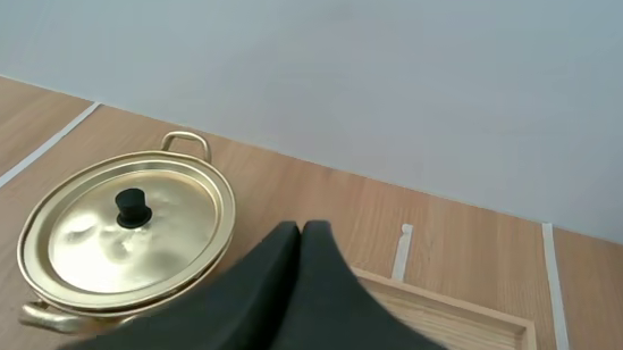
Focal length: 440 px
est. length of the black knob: 3.3 centimeters
